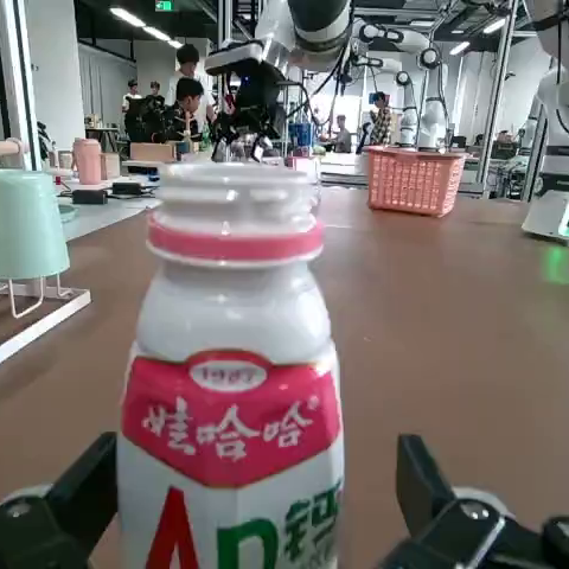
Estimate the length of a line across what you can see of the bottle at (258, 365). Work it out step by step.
Real size ≈ 4.7 cm
Endpoints: (128, 365), (338, 365)
Size in pixels = 338 - 128 = 210 px
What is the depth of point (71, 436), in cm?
31.3
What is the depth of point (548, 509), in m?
0.274
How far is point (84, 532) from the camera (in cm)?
11.2
